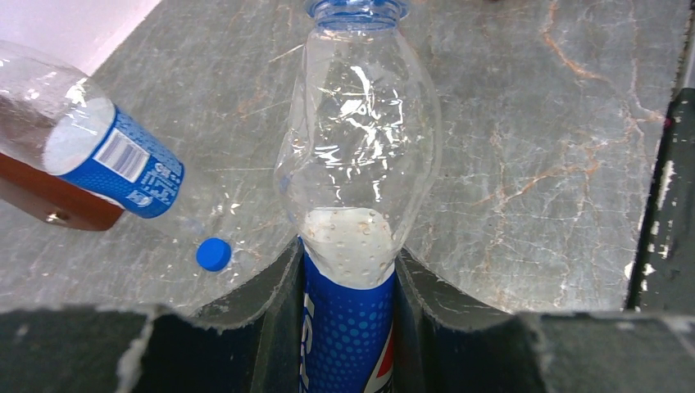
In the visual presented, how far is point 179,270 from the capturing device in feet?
1.108

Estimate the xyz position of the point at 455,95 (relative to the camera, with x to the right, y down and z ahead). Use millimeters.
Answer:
(102, -103, 354)

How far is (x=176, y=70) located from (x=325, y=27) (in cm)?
47.3

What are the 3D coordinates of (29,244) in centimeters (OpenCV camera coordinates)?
(-36.8, 5.3, 40.0)

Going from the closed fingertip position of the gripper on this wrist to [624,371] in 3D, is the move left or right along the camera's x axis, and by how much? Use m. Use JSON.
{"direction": "right", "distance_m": 0.026}

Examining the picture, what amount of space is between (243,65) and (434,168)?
0.953 feet

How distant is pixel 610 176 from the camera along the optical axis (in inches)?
11.10

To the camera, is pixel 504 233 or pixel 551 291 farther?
pixel 504 233

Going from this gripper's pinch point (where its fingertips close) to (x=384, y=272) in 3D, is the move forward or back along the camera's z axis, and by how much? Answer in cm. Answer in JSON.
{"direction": "back", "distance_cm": 5.6}

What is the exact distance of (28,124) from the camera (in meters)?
0.197

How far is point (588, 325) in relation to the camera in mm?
33

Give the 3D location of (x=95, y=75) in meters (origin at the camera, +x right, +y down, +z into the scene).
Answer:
(-0.389, -0.184, 0.529)

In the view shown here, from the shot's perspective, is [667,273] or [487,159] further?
[487,159]

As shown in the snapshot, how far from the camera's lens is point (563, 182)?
289 millimetres

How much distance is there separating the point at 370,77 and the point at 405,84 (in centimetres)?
1.0

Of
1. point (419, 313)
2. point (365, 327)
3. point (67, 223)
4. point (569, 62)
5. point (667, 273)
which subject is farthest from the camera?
point (67, 223)

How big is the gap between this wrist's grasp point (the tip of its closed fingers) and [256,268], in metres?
0.195

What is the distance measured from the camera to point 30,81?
7.73 inches

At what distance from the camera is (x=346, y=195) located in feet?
0.275

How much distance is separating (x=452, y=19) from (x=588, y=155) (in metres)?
0.219

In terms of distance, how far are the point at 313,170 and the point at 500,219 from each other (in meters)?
0.241

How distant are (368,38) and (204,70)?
44.6 cm

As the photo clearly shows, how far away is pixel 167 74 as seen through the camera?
48.7 cm

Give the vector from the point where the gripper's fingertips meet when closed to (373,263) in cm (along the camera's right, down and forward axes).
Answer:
(0.7, -0.2, -6.1)

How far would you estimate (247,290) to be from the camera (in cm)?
8.8

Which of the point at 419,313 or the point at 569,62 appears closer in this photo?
the point at 419,313

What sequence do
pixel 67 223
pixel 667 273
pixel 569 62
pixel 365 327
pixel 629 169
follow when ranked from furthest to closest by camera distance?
pixel 67 223 → pixel 569 62 → pixel 629 169 → pixel 667 273 → pixel 365 327
